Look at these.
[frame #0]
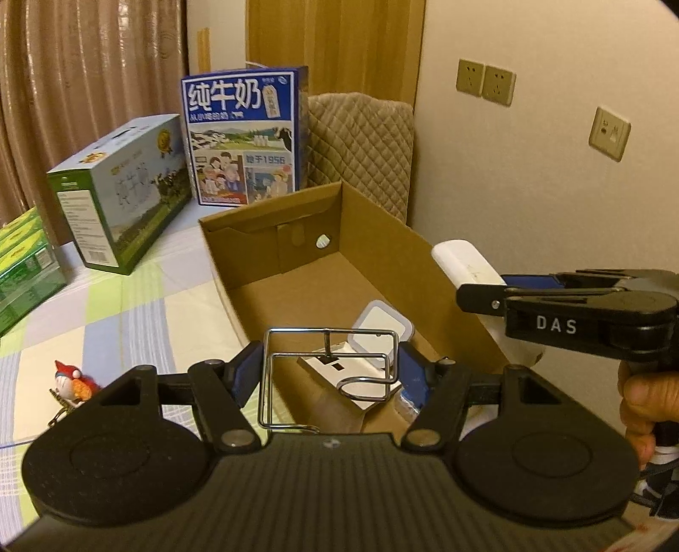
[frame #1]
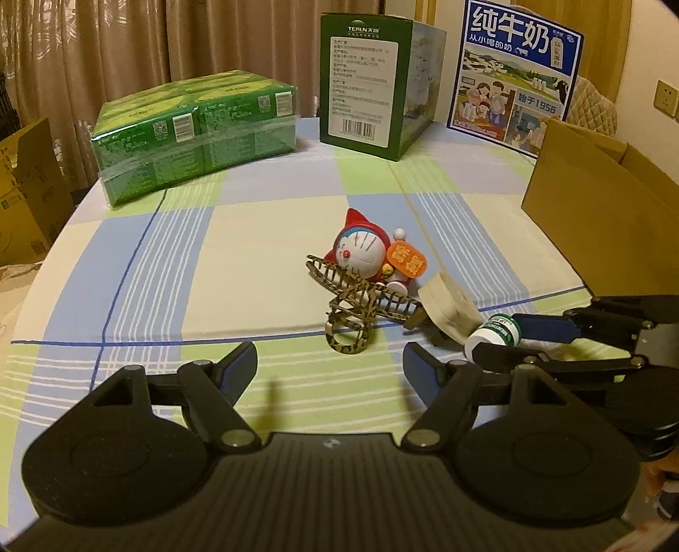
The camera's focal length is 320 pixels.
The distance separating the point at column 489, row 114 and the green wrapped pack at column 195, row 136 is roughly 0.51 m.
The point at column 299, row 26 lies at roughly 1.00 m from the camera.
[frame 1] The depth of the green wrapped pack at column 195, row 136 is 0.33 m.
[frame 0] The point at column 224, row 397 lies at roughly 0.08 m from the camera.
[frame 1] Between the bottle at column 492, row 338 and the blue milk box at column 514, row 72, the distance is 0.51 m.
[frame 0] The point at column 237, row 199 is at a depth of 0.62 m.
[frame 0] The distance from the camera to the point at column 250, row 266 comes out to 0.44 m.
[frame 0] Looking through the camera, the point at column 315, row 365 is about 0.34 m away.
